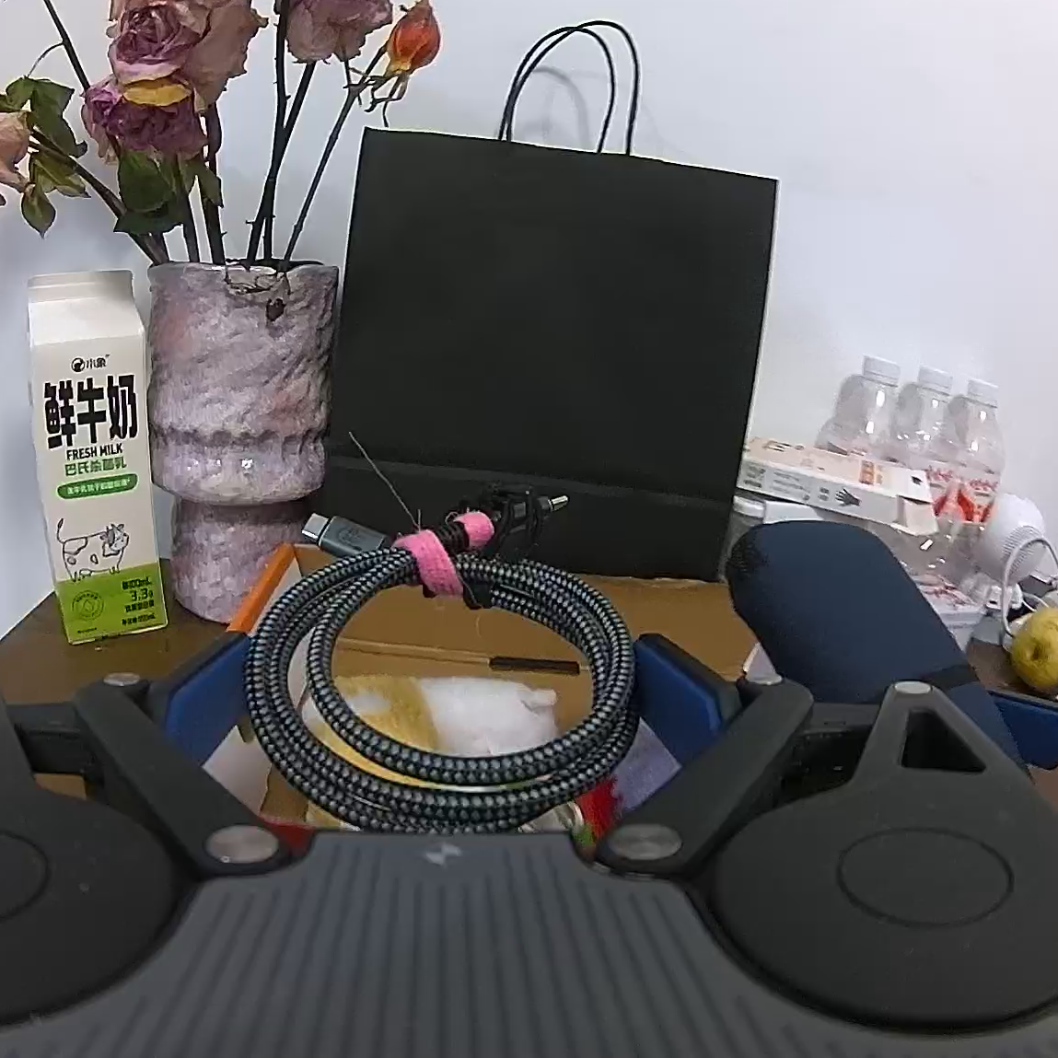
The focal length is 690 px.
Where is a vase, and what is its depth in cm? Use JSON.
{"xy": [241, 341], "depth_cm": 37.8}
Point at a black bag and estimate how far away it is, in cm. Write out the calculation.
Position in the image: (552, 316)
Edge pixels: (339, 329), (752, 381)
Size in the image = √((752 − 339)² + (381 − 329)²) = 416 px
Actual size ≈ 24.5 cm
Depth = focal length × actual size / size in the image = 690 × 24.5 / 416 = 40.6 cm
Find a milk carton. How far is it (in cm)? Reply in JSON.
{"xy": [87, 341], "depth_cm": 35.2}
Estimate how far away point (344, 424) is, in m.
0.405
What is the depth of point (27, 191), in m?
0.303
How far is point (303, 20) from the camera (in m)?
0.276
